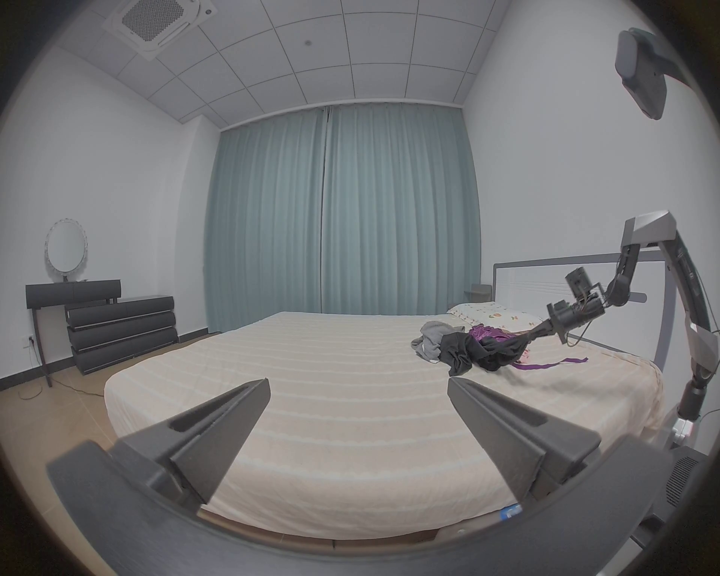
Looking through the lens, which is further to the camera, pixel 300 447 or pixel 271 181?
pixel 271 181

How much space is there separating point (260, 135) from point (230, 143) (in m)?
0.499

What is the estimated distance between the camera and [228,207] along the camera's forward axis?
6.647 feet

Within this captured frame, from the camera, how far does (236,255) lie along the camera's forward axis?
2048mm

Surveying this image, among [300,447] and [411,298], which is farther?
[411,298]

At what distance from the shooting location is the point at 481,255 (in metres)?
1.831

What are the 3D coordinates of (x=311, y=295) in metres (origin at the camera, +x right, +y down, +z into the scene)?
(-0.499, 0.081, 1.998)

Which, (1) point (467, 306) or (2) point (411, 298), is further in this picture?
(2) point (411, 298)

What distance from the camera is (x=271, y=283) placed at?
203.1 cm

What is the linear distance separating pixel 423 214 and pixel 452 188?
465mm

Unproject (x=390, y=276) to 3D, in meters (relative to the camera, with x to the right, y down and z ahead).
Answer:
(0.314, -0.118, 1.927)

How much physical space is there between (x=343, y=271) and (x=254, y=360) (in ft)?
4.544

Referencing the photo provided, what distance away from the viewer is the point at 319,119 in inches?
74.04

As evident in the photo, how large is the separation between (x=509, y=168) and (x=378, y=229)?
4.379 ft

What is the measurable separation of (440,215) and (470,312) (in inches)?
43.26

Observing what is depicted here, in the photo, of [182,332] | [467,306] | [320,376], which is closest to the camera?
[320,376]

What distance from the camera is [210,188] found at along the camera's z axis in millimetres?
2033

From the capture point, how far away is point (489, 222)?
1.627m

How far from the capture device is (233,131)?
6.484 feet

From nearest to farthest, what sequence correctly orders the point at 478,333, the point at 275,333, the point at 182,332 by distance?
the point at 478,333, the point at 275,333, the point at 182,332

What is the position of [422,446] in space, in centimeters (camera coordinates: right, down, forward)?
(12.5, 31.2, 30.7)

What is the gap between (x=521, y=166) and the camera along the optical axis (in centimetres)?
106.5

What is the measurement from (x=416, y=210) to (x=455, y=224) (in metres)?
0.438
